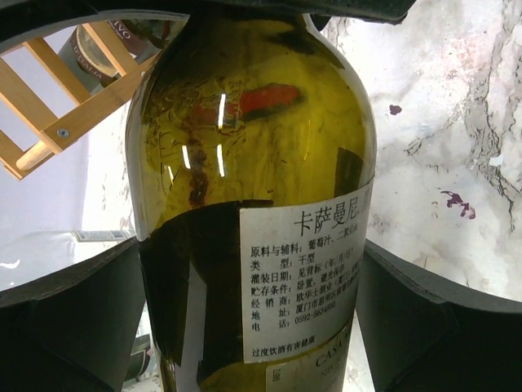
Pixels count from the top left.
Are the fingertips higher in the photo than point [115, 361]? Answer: yes
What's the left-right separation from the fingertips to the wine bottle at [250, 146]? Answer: right by 0.4 centimetres
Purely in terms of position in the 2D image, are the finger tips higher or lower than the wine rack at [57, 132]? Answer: lower
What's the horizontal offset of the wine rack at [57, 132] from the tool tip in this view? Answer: left by 15.3 centimetres
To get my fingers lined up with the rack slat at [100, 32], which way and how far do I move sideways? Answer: left by 14.5 centimetres
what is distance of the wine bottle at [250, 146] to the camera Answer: 7.1 centimetres
